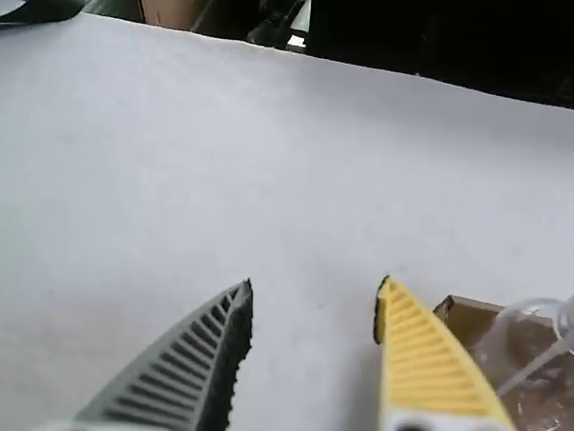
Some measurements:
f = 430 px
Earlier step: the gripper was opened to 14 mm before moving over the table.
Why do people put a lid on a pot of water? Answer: To make it boil faster
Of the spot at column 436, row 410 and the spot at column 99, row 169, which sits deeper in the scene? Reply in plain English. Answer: Of the pair the spot at column 436, row 410 and the spot at column 99, row 169, the one farther out is the spot at column 99, row 169.
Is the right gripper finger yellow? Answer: Yes, the right finger is yellow.
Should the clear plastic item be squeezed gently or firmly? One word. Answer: Gently
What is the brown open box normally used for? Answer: Holding or storing items
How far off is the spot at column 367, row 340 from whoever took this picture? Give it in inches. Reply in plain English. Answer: The spot at column 367, row 340 has a depth from the camera of 9.9 inches.
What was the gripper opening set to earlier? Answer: 14 mm
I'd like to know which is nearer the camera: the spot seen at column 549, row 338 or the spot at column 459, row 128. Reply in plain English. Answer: Comparing how far the spot seen at column 549, row 338 and the spot at column 459, row 128 are from the camera, the nearer is the spot seen at column 549, row 338.
